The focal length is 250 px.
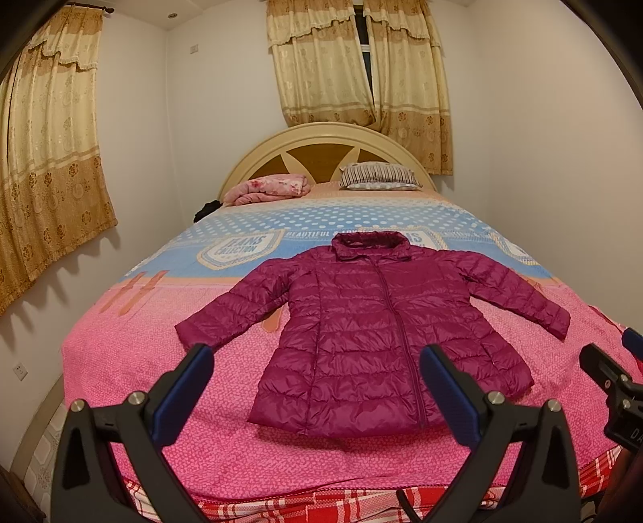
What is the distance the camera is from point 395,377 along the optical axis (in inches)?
12.16

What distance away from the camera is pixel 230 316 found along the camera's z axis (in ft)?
1.56

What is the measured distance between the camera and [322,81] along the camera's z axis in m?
1.53

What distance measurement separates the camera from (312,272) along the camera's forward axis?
1.910ft

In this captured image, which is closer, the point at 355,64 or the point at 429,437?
the point at 429,437

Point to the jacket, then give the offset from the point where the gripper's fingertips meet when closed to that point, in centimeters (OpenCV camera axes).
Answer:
(373, 334), offset (9.5, 6.5, 25.7)

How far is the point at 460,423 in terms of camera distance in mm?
63

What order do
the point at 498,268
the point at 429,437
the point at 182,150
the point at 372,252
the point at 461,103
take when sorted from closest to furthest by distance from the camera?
the point at 429,437, the point at 498,268, the point at 372,252, the point at 461,103, the point at 182,150

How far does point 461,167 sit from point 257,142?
5.814 ft

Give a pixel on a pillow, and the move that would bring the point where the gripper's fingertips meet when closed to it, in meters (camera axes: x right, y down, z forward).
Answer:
[377,177], offset (0.444, -0.714, 1.488)

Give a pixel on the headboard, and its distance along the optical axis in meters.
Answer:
(321, 138), 1.755 meters

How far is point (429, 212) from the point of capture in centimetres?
111.3

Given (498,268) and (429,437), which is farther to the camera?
(498,268)

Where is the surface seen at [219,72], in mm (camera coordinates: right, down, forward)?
(-850, -1784, 1525)

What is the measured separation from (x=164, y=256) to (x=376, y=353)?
0.91m

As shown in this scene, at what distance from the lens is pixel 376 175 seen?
1623 mm

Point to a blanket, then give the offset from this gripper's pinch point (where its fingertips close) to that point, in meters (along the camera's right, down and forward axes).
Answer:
[267, 188], offset (-0.310, -0.576, 1.373)

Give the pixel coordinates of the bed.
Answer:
(120, 354)

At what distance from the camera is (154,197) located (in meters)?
1.73

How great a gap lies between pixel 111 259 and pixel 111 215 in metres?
0.32

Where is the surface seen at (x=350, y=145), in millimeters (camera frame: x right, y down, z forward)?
(280, -1009, 1755)

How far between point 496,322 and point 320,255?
1.563ft
